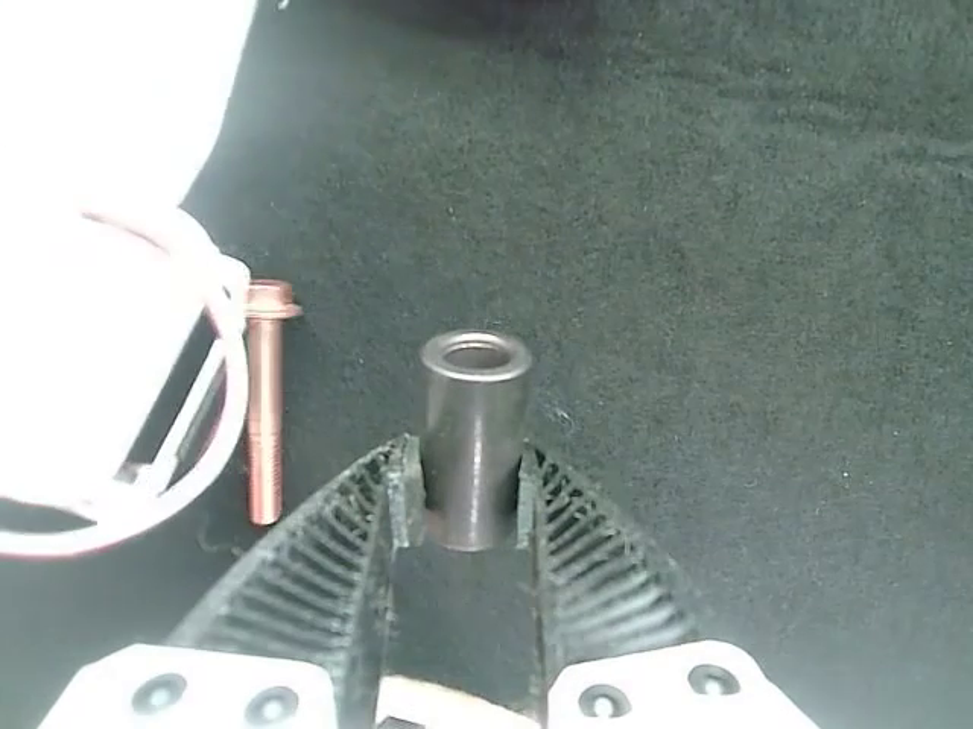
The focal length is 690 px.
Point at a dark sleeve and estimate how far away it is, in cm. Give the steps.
Position in the image: (475, 433)
Edge pixels: (423, 440), (522, 440)
Span in the image = 522 − 423 = 99 px
Actual span ≈ 1.8 cm
Depth = focal length × actual span / span in the image = 690 × 1.8 / 99 = 12.5 cm
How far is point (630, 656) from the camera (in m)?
0.080
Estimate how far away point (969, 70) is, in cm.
21.2
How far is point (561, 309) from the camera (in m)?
0.222
